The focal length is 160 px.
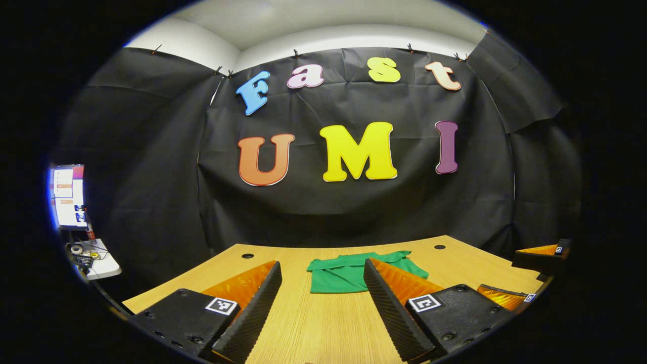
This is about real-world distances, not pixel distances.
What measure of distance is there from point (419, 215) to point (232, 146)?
986mm

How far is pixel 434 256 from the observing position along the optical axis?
424 mm

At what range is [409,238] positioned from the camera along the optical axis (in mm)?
641

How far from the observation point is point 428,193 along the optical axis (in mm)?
637

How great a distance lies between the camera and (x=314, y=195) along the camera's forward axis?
671mm

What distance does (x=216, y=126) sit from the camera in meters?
0.695

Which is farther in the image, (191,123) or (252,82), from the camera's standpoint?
(252,82)

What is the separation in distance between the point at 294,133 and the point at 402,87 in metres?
0.654

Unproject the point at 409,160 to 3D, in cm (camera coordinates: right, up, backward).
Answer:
(38.1, 12.0, -63.2)

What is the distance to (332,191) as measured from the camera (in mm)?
666

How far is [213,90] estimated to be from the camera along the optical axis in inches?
27.10

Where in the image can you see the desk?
(323, 323)

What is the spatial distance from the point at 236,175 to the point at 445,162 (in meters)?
1.002

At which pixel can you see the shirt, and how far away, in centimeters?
(354, 270), 42.4 centimeters

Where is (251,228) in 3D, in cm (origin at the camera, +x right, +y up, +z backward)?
(-34.6, -24.6, -70.5)

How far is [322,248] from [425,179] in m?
0.576

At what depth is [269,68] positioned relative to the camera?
0.752m
